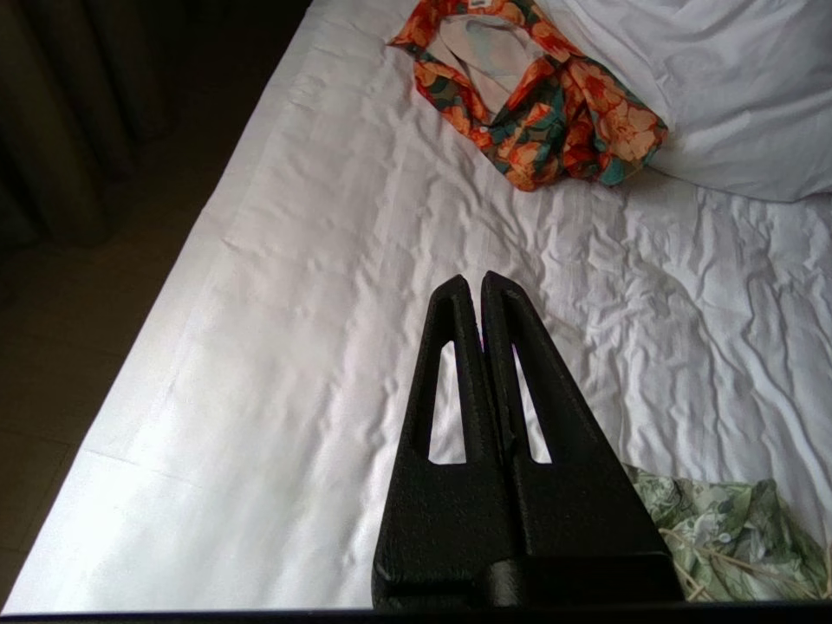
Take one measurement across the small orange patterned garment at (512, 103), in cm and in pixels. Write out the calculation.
Actual span ≈ 20.0 cm
Edge pixels: (475, 144), (569, 43)
Apparent span = √((569 - 475)² + (144 - 43)²) = 138 px
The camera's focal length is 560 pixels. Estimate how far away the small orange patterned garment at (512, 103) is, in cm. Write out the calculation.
Distance = focal length × actual span / apparent span = 560 × 20.0 / 138 = 81.2 cm
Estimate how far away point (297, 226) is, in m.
0.75
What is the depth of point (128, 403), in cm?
60.6
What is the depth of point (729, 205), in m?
0.93
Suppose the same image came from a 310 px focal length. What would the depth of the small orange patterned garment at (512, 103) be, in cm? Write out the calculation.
Distance = focal length × actual span / apparent span = 310 × 20.0 / 138 = 44.9 cm
